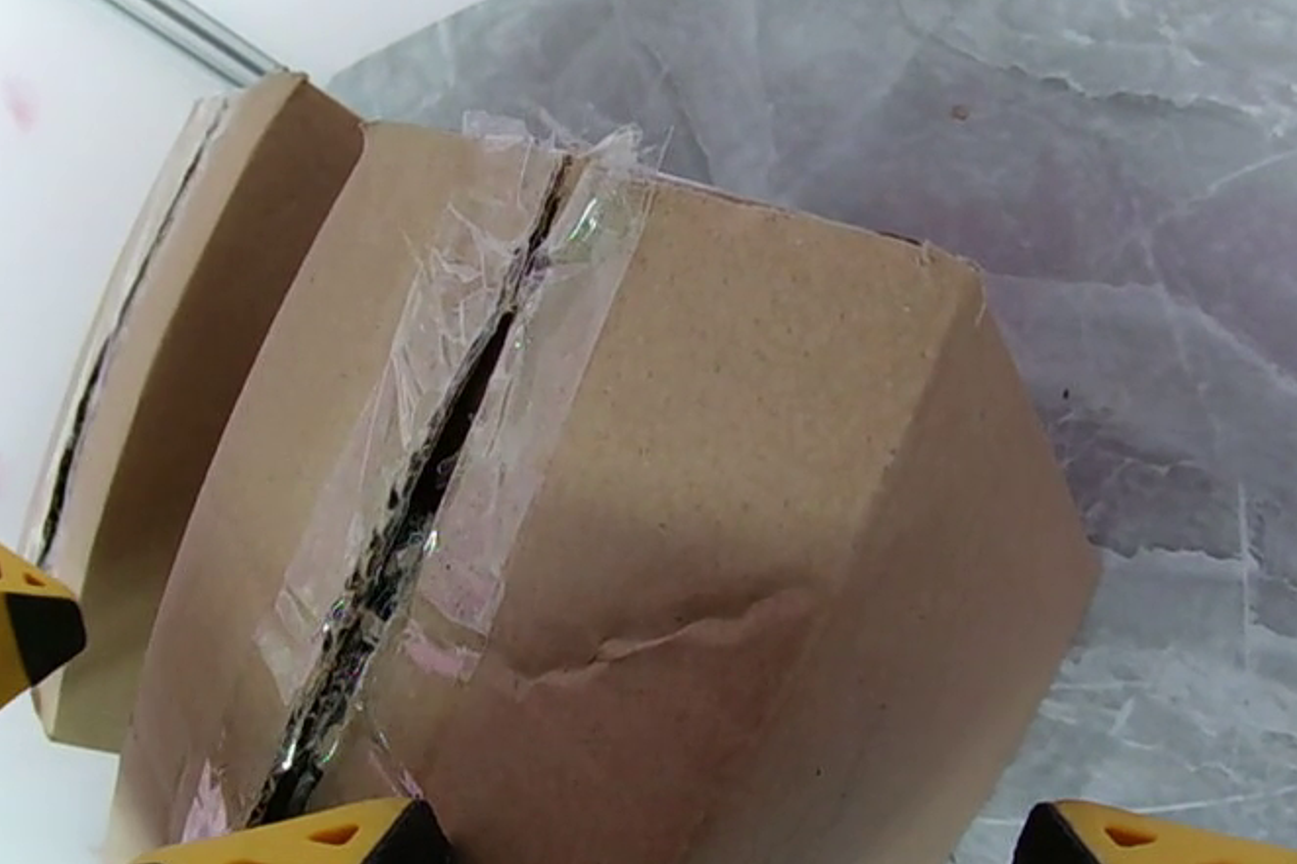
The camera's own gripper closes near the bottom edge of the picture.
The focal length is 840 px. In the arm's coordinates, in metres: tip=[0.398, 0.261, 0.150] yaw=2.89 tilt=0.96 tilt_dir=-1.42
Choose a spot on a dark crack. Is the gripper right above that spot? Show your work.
Dark crack: pixel (422, 500)
Going straight down, the gripper lands at: (744, 848)
Gap right in the picture ≈ -0.037 m
Gap up in the picture ≈ 0.043 m
Picture right, in the arm's axes = (cos(yaw), sin(yaw)) = (cos(2.89), sin(2.89)) = (-0.969, 0.249)
Picture up, in the arm's axes = (-sin(yaw), cos(yaw)) = (-0.249, -0.969)
Move = gap right × picture right + gap up × picture up = -0.037 × (-0.969, 0.249) + 0.043 × (-0.249, -0.969) = (0.025, -0.051) m
Target = tip + move = (0.398, 0.261) + (0.025, -0.051) = (0.423, 0.210) m
Length of the move = √(0.025² + (-0.051)²) = 0.057 m
Lined up (within 0.02 m)? 0.057 ≥ 0.02, so no
